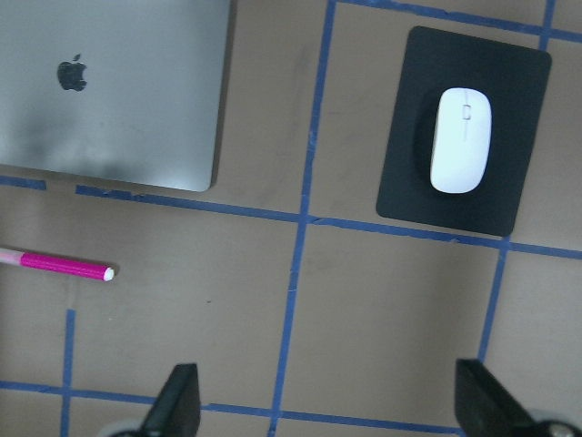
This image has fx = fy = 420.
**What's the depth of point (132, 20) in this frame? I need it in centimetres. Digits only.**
43.0

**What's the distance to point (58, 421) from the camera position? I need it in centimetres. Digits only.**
49.8

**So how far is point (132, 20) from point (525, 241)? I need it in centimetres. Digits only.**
49.4

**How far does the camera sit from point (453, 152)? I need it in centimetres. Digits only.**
44.5

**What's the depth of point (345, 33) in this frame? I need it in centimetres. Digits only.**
44.8

